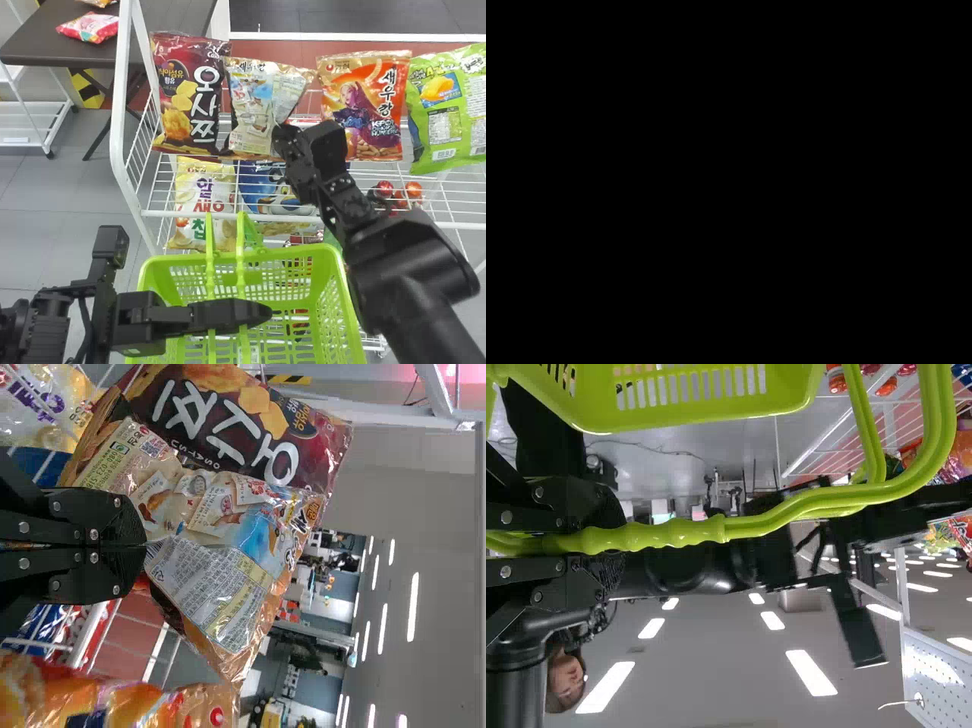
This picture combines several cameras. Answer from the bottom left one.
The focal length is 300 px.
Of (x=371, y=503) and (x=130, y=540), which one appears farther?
(x=371, y=503)

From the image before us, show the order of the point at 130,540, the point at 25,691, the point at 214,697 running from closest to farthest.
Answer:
the point at 130,540 → the point at 25,691 → the point at 214,697

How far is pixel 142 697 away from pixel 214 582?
132 millimetres

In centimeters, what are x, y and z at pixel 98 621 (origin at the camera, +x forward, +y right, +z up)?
(30.7, -15.2, -8.0)

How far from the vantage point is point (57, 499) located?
0.363 feet

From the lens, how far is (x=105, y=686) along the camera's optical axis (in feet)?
0.71

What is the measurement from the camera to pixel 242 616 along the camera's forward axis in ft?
0.52

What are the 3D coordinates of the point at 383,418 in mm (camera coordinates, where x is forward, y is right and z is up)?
(348, 160, 147)

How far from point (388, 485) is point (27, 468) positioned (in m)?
1.73

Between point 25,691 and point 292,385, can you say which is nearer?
point 25,691

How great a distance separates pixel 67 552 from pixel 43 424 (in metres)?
0.34

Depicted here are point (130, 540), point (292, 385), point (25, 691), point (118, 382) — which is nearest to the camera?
point (130, 540)

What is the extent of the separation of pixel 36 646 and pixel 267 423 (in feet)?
0.97

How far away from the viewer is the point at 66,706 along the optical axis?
20.2 centimetres

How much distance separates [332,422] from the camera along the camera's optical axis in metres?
0.35

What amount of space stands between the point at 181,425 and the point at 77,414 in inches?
8.35

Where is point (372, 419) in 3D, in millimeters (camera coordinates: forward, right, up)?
(353, 150, 149)

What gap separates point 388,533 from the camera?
1.98 metres

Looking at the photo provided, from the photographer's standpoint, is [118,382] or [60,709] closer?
[60,709]

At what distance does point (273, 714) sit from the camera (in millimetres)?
6180

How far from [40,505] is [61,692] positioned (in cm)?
16.0

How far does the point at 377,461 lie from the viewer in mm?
1591

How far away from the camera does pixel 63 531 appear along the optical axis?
112 mm
